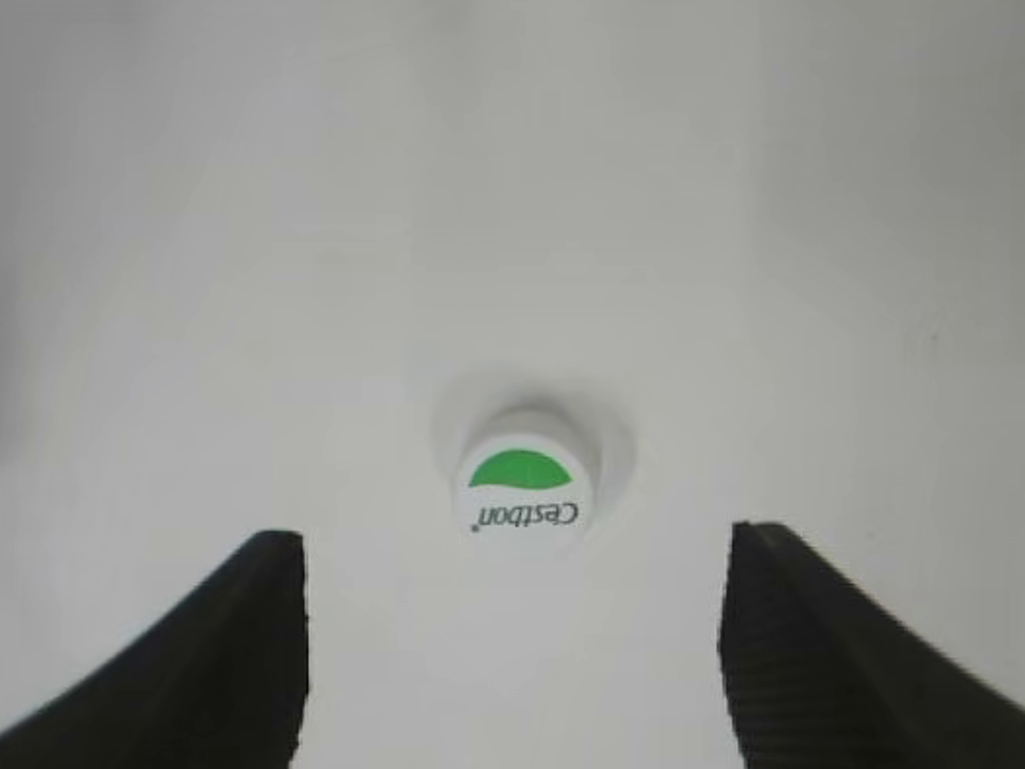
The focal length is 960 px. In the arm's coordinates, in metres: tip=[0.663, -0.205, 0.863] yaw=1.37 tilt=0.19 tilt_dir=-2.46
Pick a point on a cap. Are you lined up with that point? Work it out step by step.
Cap: at (526, 488)
Where the gripper would land: (558, 431)
Error right in the image: about -0.006 m
Error up in the image: about -0.010 m
Image right, in the arm's axes = (cos(yaw), sin(yaw)) = (cos(1.37), sin(1.37)) = (0.199, 0.980)
Image up, in the arm's axes = (-sin(yaw), cos(yaw)) = (-0.980, 0.199)
Move = error right * image right + error up * image up = -0.006 * (0.199, 0.980) + (-0.010) * (-0.980, 0.199) = (0.009, -0.008) m
Goal = tip + move = (0.663, -0.205) + (0.009, -0.008) = (0.672, -0.213) m
Distance to move = sqrt(0.009^2 + (-0.008)^2) = 0.012 m
Lined up (within 0.02 m)? 0.012 < 0.02, so yes
